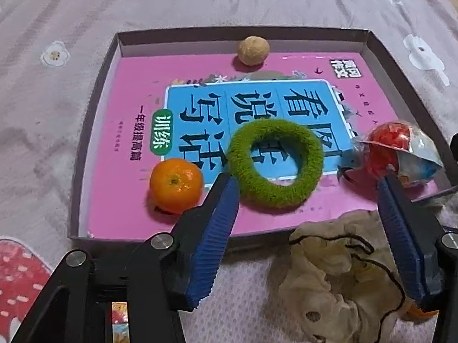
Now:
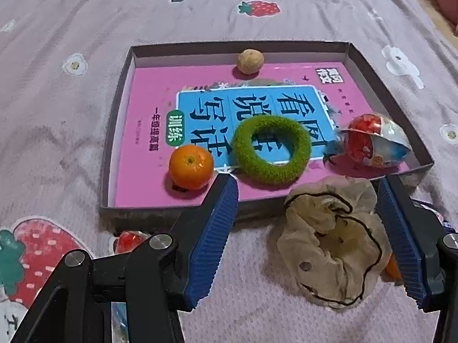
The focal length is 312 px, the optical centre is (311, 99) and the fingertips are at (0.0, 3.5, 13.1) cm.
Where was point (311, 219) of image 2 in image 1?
[322, 261]
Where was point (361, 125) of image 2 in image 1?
[386, 137]
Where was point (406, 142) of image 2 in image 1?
[437, 157]
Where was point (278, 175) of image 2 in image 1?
[283, 198]
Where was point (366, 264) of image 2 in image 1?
[384, 309]
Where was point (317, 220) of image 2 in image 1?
[329, 263]
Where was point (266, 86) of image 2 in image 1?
[272, 80]
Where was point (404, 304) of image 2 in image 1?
out of view
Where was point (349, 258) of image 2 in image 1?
[365, 302]
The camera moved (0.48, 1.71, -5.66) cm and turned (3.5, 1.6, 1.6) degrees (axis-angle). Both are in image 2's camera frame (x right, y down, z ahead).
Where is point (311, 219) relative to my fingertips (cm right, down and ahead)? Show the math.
Match in image 1: (322, 261)
Lens distortion: too large to triangulate
Estimated depth ≈ 21.4 cm
Right of the camera ≈ 0.1 cm
Down from the camera ≈ 8.6 cm
Offset = (right, down, depth) − fingertips = (0.1, 8.6, 21.4) − (0.0, 3.5, 13.1) = (0.1, 5.1, 8.3) cm
Would closing now pinch that exact spot? no
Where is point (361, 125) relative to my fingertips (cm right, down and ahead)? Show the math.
Match in image 1: (386, 137)
Lens distortion: small
Corrected for the turn = (386, 137) rotated by (-3.5, -1.6, -1.6) degrees = (379, 154)
Shift in y = 154 − 125 = 29 px
Pixels from centre = 154 − 99 = 55 px
Depth = (focal length × move down − pixels from centre × move ahead) ÷ shift = (312 × 1.71 − 55 × (-5.66)) ÷ 29 = (533.52 − (-311.3)) ÷ 29 = 844.82 ÷ 29 = 29.1 cm
Right of the camera = (x − centre x) × depth ÷ focal length = (361 − 311) × 29.1 ÷ 312 = 4.7 cm
Down from the camera = (y − centre y) × depth ÷ focal length = (125 − 99) × 29.1 ÷ 312 = 2.4 cm
Offset = (right, down, depth) − fingertips = (4.7, 2.4, 29.1) − (0.0, 3.5, 13.1) = (4.7, -1.1, 16.0) cm
Would closing now pinch that exact spot? no
